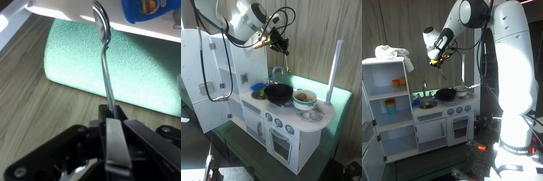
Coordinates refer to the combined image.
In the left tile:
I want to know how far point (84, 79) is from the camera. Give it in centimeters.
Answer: 72.0 centimeters.
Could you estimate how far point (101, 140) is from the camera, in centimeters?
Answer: 11.3 centimeters.
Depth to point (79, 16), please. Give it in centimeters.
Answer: 41.0 centimeters.
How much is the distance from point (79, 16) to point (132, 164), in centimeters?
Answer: 38.7 centimeters.
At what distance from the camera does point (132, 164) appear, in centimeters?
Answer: 8.0 centimeters.
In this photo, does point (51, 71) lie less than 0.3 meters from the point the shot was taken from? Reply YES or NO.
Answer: NO.
